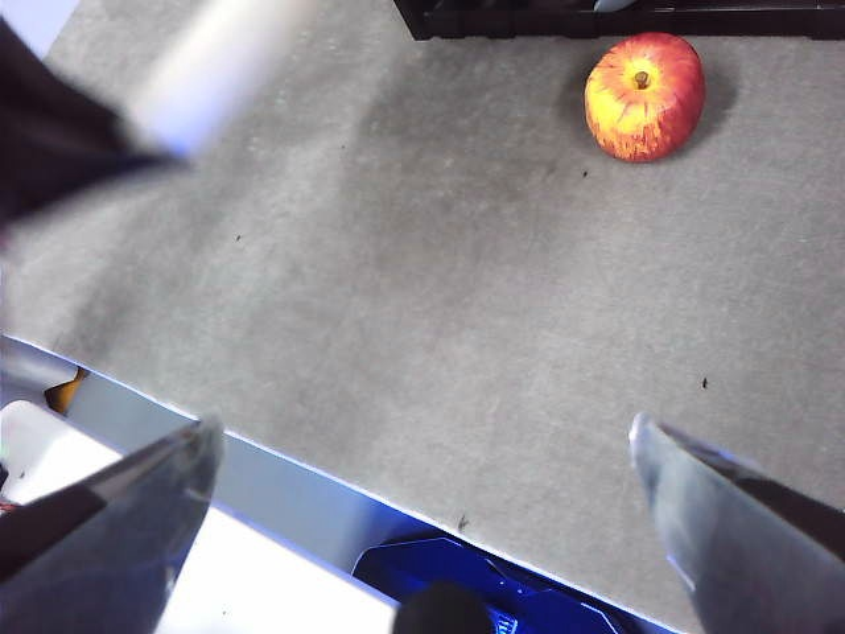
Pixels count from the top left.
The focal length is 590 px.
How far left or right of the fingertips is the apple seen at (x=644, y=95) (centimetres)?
12.4 cm to the right.
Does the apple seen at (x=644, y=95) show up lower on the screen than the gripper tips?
No.
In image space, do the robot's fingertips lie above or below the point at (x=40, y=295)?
In the 2D image, the robot's fingertips are below the point at (x=40, y=295).
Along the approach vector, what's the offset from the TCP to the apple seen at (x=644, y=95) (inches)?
It's 10.0 in.
